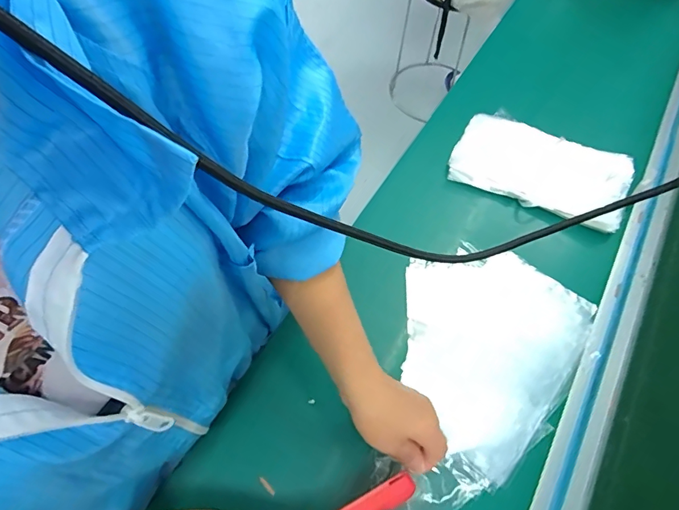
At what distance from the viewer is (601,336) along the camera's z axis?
494 millimetres

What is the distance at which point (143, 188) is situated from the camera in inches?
6.18

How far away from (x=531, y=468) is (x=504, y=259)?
0.766ft

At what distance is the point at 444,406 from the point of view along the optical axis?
17.67 inches

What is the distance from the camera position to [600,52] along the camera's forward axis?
1.009m

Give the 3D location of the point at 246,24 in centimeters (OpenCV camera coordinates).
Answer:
(-3.7, -9.1, 17.3)

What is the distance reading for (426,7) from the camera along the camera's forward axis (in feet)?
4.942

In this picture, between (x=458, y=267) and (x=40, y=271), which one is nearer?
(x=40, y=271)

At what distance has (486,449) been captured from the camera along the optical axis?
0.429 metres

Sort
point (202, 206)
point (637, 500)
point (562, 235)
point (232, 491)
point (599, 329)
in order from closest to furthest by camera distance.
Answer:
point (202, 206) → point (232, 491) → point (599, 329) → point (562, 235) → point (637, 500)

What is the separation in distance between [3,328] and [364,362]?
0.828 feet

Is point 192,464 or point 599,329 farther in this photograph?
point 599,329

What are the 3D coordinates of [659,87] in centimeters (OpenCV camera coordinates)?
(73.9, -38.7, 101.5)

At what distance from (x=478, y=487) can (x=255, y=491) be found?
0.688 ft

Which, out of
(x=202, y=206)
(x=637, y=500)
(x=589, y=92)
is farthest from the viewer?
(x=637, y=500)

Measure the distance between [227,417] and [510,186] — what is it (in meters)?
0.445

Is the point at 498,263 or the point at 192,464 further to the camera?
the point at 498,263

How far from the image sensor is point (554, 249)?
0.570 meters

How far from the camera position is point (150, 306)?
0.226m

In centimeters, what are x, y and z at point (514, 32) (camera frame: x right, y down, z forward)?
(41.7, -53.0, 105.0)

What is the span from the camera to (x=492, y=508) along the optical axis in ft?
1.331

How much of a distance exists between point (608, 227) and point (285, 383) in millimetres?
437

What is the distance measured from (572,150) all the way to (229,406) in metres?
0.544
